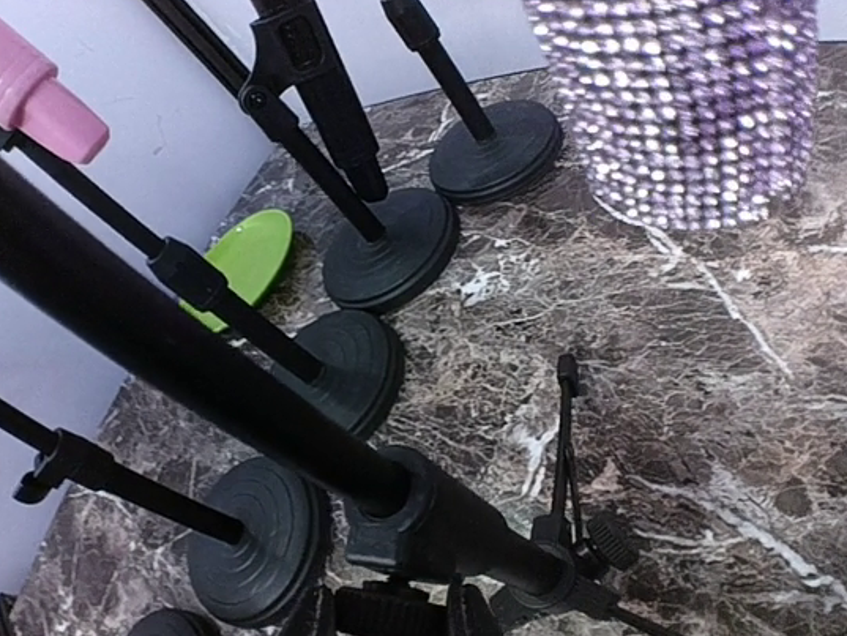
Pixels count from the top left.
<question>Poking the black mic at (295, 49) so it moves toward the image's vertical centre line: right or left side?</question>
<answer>left</answer>
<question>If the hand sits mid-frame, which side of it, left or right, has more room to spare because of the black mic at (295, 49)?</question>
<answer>right</answer>
